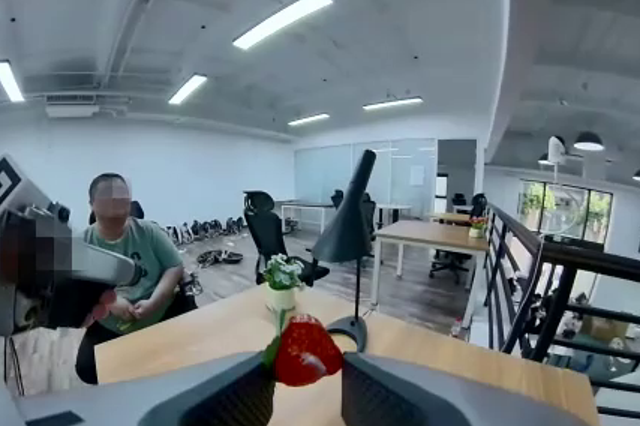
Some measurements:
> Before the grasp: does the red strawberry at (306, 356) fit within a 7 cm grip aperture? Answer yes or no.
Yes.
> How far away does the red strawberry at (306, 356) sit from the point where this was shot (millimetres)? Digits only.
96
